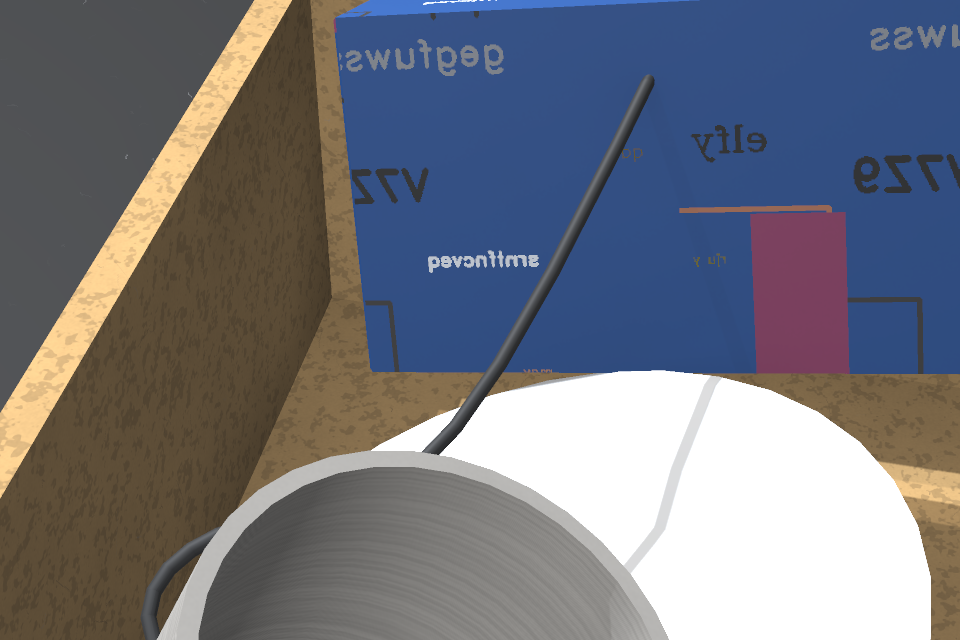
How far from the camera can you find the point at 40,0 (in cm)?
73.6

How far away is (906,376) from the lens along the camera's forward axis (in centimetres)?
55.9

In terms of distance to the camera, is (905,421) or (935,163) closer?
(935,163)

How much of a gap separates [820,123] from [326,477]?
184mm

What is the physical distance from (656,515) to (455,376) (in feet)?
0.490

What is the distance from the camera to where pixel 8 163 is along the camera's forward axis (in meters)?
0.652

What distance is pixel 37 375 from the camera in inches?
15.30

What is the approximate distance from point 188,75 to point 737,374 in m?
0.253

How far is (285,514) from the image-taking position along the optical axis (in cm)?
28.3

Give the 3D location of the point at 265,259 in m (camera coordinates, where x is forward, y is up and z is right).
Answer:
(0.513, 0.017, -0.059)

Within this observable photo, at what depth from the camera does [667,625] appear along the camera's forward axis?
1.303 ft

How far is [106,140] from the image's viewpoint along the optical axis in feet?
2.174

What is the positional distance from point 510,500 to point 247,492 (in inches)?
9.60

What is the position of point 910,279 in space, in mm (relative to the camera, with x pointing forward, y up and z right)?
(425, 9, 98)

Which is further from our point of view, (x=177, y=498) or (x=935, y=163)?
(x=177, y=498)

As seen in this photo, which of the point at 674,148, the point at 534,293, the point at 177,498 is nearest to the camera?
the point at 534,293

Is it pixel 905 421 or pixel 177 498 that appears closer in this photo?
pixel 177 498

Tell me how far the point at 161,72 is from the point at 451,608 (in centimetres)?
42.1

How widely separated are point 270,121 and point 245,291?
0.151 ft

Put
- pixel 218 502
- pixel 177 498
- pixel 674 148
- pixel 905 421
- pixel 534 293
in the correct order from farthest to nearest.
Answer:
pixel 905 421, pixel 218 502, pixel 177 498, pixel 674 148, pixel 534 293

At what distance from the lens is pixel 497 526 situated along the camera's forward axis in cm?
29.8

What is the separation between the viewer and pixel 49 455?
1.255 feet

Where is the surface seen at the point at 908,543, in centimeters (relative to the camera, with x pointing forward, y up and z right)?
(37.4, -4.5, 8.6)
